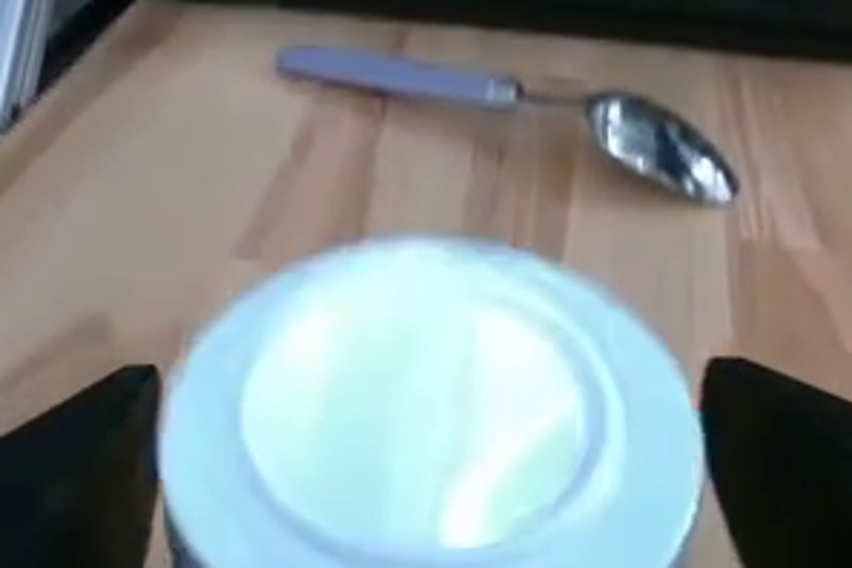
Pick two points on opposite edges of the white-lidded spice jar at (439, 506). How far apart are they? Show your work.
Actual span: about 4.3 cm
Edge pixels: (162, 506), (698, 506)
Span in pixels = 698 - 162 = 536 px
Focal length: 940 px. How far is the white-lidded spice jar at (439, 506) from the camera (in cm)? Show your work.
Depth = focal length * actual span / span in pixels = 940 * 4.3 / 536 = 7.5 cm
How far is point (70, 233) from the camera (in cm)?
26.9
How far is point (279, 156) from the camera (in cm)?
29.7
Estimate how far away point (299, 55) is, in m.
0.341
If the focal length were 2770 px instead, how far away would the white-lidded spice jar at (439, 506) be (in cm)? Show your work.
Depth = focal length * actual span / span in pixels = 2770 * 4.3 / 536 = 22.2 cm
